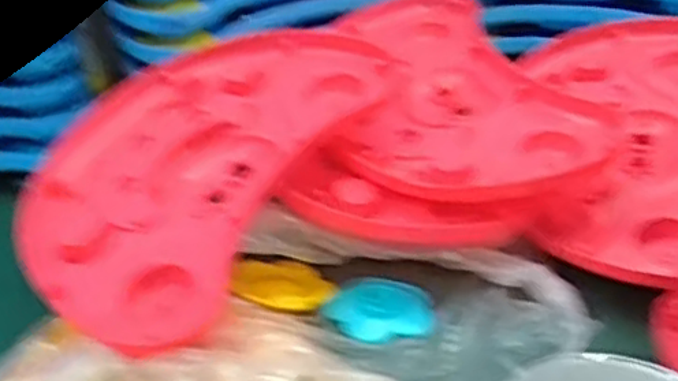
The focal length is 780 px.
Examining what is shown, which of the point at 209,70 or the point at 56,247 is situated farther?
the point at 209,70

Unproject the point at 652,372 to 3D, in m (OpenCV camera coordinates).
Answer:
(0.196, 0.114, 0.488)

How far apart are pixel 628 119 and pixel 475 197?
0.222 m

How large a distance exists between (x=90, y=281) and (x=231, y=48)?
25.9 centimetres

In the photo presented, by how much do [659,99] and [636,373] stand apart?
325 millimetres

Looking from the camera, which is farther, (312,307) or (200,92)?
(200,92)

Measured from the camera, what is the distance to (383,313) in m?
0.608

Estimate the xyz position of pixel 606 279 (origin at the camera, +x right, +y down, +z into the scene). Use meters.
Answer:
(0.209, 0.070, 0.611)

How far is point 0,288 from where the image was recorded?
64.2 centimetres

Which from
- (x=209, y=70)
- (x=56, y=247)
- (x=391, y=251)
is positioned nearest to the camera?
(x=56, y=247)

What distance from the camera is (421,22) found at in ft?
2.617

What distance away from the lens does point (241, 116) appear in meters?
0.642

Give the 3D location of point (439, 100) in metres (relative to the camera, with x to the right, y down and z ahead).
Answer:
(0.094, -0.085, 0.730)

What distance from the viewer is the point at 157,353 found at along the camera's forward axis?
0.488m

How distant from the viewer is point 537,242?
2.106ft

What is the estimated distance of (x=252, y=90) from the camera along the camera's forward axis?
0.656 m

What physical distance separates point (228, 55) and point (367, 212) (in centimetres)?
19.5

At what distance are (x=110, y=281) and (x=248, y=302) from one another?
4.12 inches

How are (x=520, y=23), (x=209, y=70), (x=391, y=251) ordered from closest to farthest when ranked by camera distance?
(x=391, y=251) → (x=209, y=70) → (x=520, y=23)

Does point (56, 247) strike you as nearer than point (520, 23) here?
Yes

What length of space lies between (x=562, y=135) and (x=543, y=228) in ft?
0.263

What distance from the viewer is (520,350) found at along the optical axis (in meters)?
0.546

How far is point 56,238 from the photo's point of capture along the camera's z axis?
56.5 centimetres
